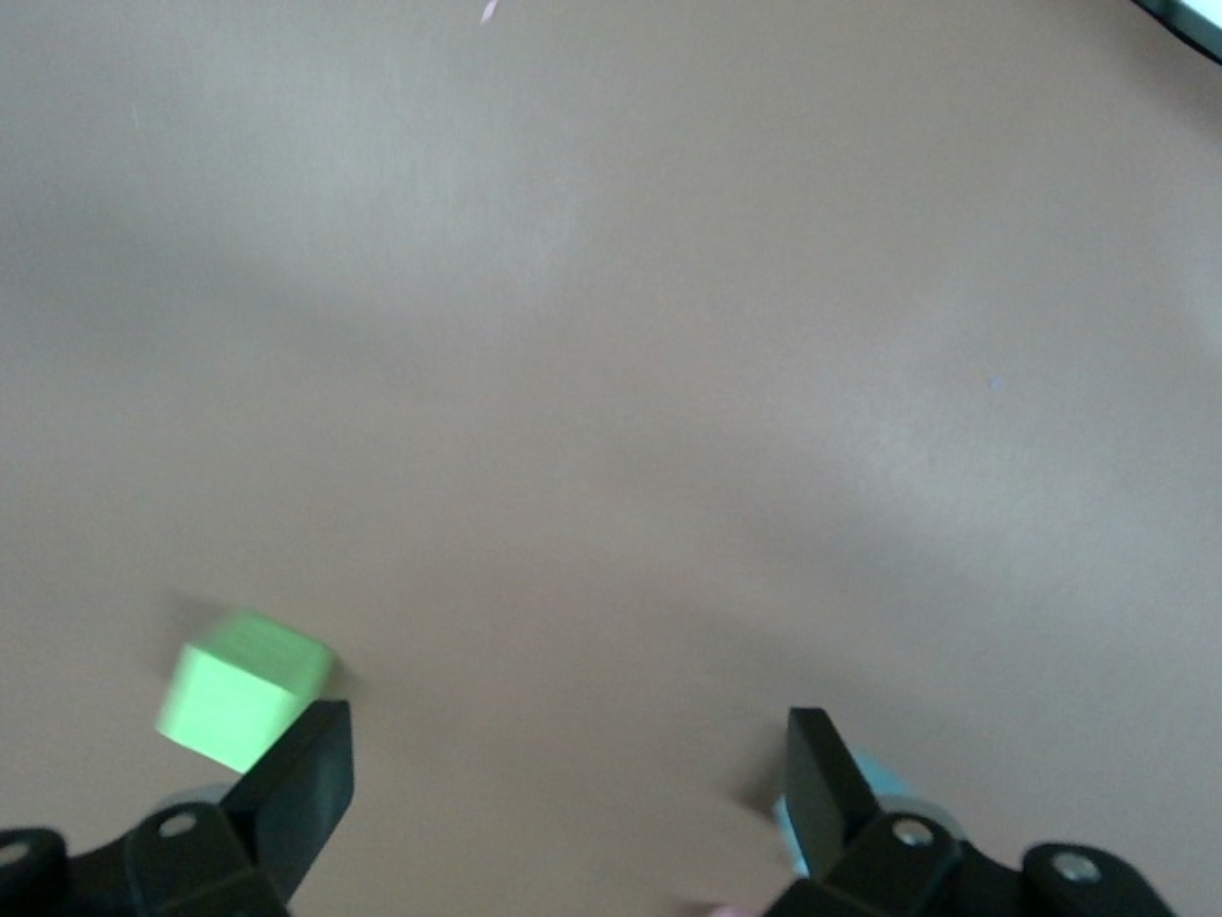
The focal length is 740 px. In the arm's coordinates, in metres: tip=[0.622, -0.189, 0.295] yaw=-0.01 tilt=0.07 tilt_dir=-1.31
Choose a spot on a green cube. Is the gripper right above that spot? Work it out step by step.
Green cube: pixel (249, 679)
Spot straight below the gripper: (591, 494)
Gap right in the image: about -0.197 m
Gap up in the image: about -0.092 m
Image right, in the arm's axes = (cos(yaw), sin(yaw)) = (cos(-0.01), sin(-0.01)) = (1.000, -0.010)
Image up, in the arm's axes = (-sin(yaw), cos(yaw)) = (0.010, 1.000)
Move = gap right * image right + gap up * image up = -0.197 * (1.000, -0.010) + (-0.092) * (0.010, 1.000) = (-0.198, -0.090) m
New position = tip + move = (0.622, -0.189) + (-0.198, -0.090) = (0.424, -0.279) m
Length of the move = sqrt((-0.198)^2 + (-0.090)^2) = 0.217 m
Lined up (within 0.02 m)? 0.217 >= 0.02, so no
